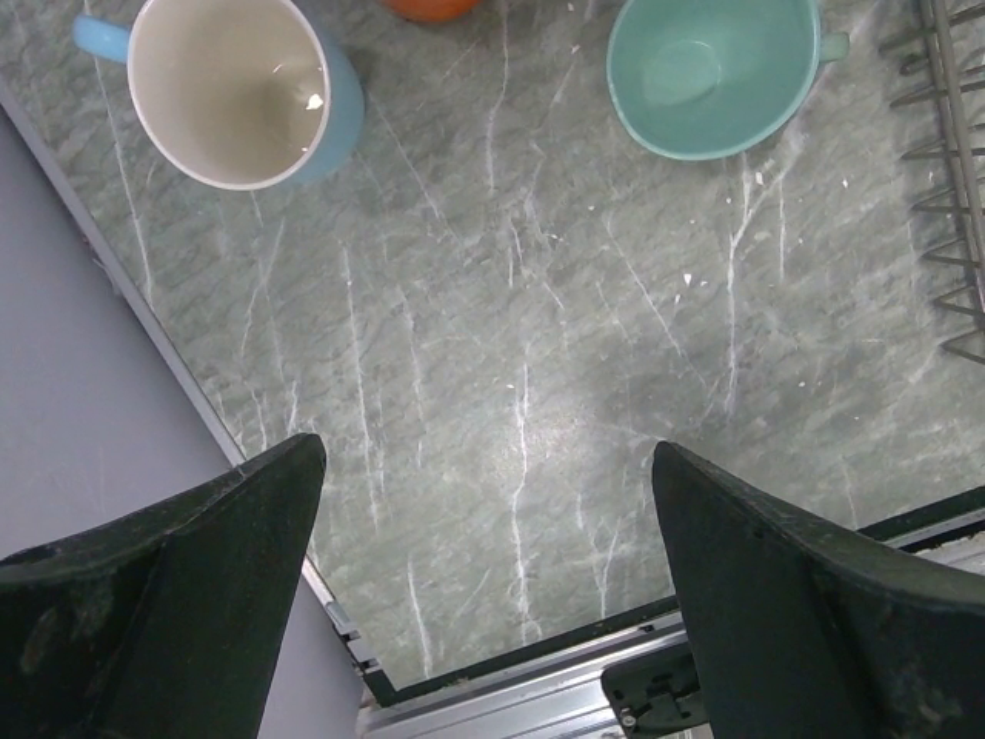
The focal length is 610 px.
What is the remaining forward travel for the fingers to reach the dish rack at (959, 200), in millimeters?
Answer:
About 211 millimeters along the axis.
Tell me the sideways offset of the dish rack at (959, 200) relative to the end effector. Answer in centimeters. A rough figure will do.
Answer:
26 centimeters to the right, more or less.
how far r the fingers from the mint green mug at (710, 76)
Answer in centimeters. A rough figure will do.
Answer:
Approximately 28 centimeters.
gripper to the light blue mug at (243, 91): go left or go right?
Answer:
It's left for the light blue mug at (243, 91).
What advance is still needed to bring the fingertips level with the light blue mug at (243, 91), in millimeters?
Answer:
About 241 millimeters.
